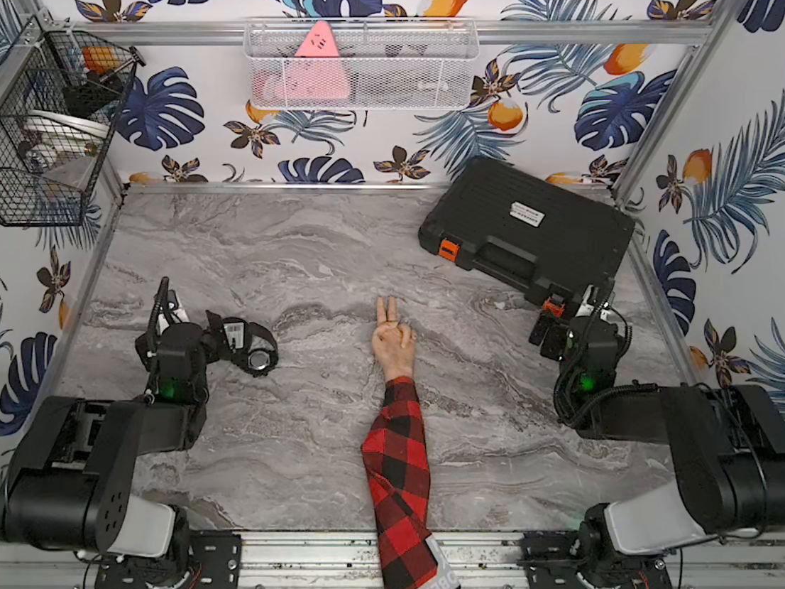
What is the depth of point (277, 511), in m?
0.812
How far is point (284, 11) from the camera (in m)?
0.946
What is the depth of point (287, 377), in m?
0.946
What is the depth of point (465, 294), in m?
1.063
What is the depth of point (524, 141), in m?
1.191
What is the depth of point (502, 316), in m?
1.031
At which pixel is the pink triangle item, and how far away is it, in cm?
(318, 65), 93.8 cm
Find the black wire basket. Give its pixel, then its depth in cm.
(28, 149), 85.4 cm
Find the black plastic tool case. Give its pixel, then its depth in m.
(555, 243), 1.059 m
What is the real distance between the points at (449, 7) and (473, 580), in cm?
91.6
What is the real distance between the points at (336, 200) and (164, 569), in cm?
78.2
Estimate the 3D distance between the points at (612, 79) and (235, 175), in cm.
83.9
